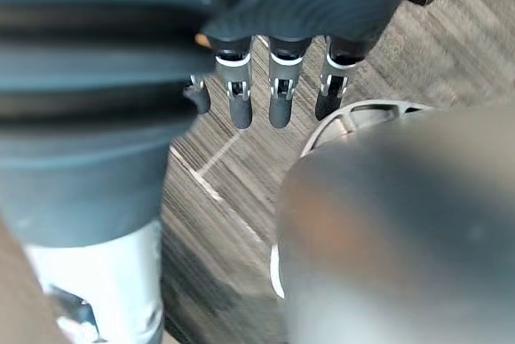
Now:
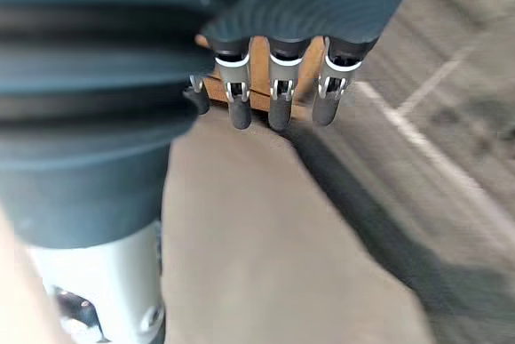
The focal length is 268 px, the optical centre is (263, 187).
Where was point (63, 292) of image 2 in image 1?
on the gripper
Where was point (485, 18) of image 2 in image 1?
hidden
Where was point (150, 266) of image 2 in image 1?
on the gripper
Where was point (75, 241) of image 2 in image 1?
on the gripper
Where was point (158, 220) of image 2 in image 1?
on the gripper
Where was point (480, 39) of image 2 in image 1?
hidden
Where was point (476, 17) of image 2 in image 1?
hidden
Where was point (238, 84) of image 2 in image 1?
on the gripper
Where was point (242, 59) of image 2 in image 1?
on the gripper
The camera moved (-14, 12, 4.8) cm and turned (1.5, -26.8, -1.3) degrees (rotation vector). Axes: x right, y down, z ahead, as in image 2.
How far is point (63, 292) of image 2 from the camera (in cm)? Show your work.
Same point in image 1: it moves with the camera, so can't triangulate
Depth by eye ≈ 6.7 cm
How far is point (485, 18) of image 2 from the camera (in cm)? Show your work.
Same point in image 1: hidden, so can't triangulate
Depth by eye ≈ 48.4 cm
